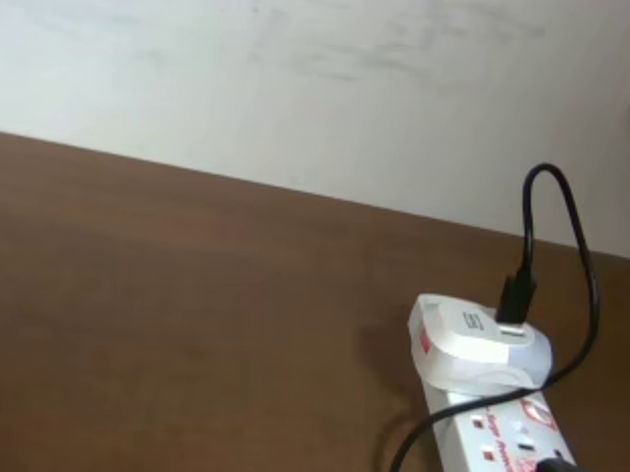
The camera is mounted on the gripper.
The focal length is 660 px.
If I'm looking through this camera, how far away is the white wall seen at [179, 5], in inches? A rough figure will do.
22 inches
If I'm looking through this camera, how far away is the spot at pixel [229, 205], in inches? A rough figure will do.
22 inches
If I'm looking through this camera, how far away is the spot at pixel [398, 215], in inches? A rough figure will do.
25 inches
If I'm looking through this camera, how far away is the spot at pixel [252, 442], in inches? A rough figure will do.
13 inches
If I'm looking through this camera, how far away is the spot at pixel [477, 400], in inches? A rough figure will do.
14 inches
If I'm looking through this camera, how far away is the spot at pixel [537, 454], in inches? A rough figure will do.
14 inches
